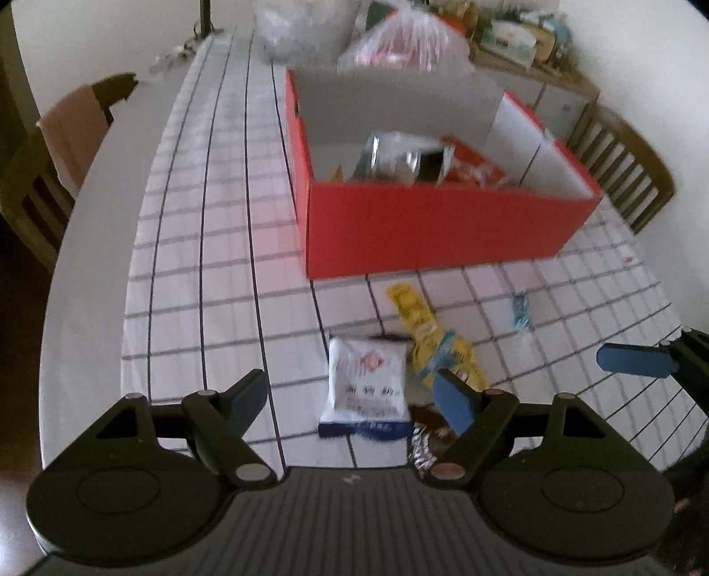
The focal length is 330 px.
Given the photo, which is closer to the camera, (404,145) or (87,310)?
(404,145)

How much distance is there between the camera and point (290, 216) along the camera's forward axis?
1.020 feet

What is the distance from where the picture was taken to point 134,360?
0.719 feet

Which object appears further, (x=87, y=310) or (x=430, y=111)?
(x=430, y=111)

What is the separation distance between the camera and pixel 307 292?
0.885ft

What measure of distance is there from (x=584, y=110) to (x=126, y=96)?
4.486 ft

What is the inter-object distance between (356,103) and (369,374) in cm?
29.9

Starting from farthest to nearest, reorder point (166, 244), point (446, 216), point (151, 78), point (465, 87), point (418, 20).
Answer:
point (151, 78) > point (418, 20) > point (465, 87) > point (166, 244) > point (446, 216)

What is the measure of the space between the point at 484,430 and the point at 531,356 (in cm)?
22.8

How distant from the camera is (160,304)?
0.809 ft

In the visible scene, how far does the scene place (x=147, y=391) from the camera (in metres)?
0.21

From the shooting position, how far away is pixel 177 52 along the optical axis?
0.55 metres

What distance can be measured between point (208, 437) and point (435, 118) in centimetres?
42.2

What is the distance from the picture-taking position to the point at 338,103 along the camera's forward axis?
1.095 ft

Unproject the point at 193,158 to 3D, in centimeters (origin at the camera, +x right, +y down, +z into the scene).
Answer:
(-19.0, -16.6, 34.5)

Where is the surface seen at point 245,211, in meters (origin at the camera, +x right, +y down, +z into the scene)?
(-0.104, -0.083, 0.309)

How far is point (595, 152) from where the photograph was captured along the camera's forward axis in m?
0.85

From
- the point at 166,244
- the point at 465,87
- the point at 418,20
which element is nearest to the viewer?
the point at 166,244

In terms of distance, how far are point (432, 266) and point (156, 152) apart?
371 millimetres

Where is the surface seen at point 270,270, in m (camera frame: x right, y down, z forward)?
(-0.068, -0.021, 0.276)

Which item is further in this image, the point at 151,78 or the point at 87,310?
the point at 151,78

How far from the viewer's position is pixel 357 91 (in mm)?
324

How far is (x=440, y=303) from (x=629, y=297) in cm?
28.7
